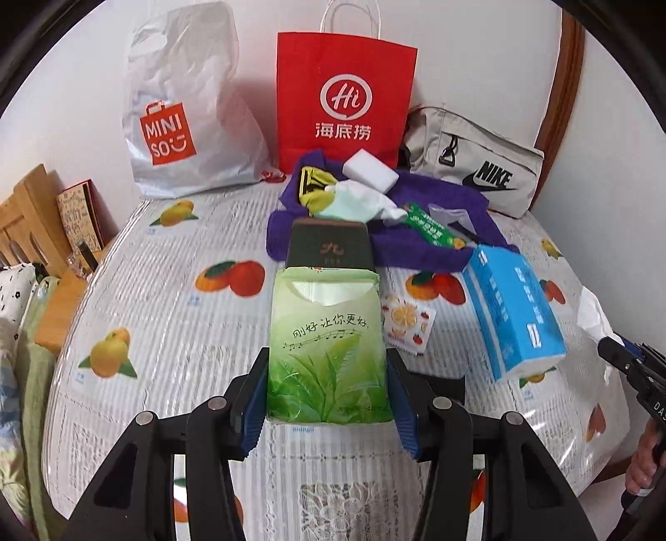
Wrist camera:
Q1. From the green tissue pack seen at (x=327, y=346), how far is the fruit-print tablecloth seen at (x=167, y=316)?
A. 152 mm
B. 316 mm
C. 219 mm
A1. C

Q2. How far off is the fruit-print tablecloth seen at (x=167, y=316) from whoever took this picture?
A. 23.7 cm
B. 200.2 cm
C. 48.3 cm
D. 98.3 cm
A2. A

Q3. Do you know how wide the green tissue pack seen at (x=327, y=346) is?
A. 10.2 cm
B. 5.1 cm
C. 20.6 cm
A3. B

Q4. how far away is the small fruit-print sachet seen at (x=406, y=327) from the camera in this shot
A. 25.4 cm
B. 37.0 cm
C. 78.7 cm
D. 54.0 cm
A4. A

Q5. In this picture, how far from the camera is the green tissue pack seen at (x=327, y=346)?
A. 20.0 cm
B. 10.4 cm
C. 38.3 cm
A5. B

